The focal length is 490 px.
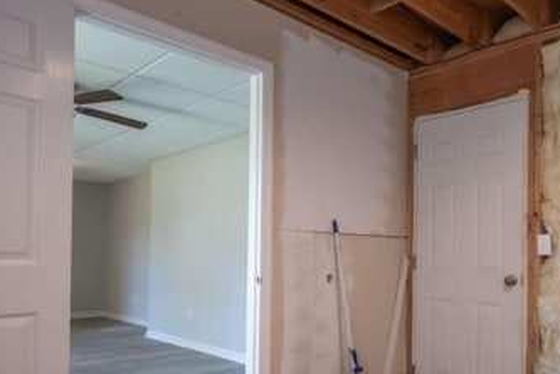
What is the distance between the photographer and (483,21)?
3138 millimetres

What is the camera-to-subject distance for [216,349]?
17.8 ft

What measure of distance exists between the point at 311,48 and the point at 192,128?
2.52m

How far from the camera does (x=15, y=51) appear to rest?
2060 millimetres

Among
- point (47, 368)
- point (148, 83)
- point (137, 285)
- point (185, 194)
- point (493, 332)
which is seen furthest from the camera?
point (137, 285)

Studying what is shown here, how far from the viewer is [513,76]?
9.77 feet

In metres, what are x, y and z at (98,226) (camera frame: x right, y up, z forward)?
(-3.00, -0.73, 9.04)

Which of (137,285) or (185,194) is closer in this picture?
(185,194)

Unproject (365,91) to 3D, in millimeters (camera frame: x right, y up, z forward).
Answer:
(590, 627, 3325)

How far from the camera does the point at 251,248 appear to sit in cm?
276

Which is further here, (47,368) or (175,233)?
(175,233)

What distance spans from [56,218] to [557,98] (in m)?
2.66

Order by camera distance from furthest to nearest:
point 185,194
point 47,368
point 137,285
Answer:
point 137,285
point 185,194
point 47,368

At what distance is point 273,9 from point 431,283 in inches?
77.8

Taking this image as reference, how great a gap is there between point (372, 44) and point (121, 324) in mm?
6286

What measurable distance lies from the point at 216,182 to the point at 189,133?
61 cm

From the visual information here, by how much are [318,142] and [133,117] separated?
256cm

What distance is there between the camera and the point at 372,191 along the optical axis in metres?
3.27

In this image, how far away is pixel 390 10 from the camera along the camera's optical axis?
3.18m

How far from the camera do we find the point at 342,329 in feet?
9.80

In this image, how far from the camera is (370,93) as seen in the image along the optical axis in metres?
3.35

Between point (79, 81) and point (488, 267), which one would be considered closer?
point (488, 267)

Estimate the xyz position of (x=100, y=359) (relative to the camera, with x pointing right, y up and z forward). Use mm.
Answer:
(-1800, -1787, 5254)
